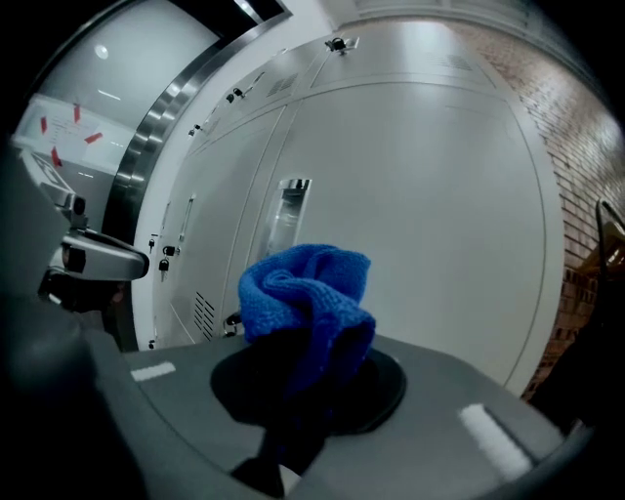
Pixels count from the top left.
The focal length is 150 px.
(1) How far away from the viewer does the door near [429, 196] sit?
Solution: Around 0.083 m.
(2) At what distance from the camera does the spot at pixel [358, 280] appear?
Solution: Around 0.088 m.
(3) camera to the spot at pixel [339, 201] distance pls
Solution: Around 0.113 m.
